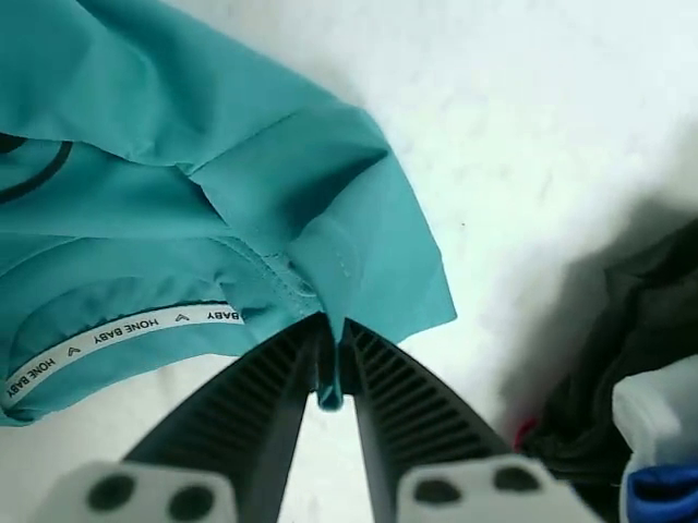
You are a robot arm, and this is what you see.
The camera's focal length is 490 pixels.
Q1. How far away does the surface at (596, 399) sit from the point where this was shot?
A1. 18.0 centimeters.

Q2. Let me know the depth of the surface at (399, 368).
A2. 11.2 centimeters or so.

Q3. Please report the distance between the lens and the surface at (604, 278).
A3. 19.3 centimeters from the camera.

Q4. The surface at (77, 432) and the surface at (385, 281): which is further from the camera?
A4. The surface at (77, 432) is deeper.

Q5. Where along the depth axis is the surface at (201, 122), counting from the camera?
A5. 16.0 centimeters, roughly.

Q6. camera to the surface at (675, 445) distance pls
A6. About 15.2 centimeters from the camera.

